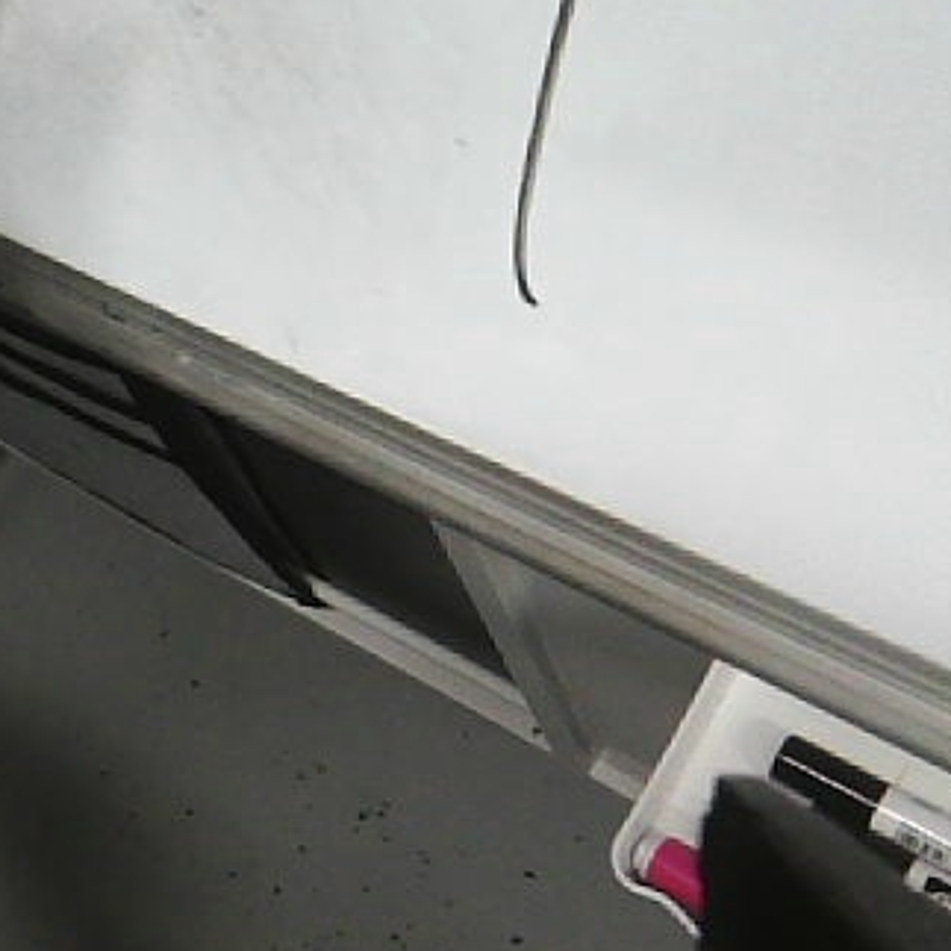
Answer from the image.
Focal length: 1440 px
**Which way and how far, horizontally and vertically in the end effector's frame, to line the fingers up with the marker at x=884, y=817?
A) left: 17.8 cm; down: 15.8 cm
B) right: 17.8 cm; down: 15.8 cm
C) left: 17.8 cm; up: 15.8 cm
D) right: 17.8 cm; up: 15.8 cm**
B

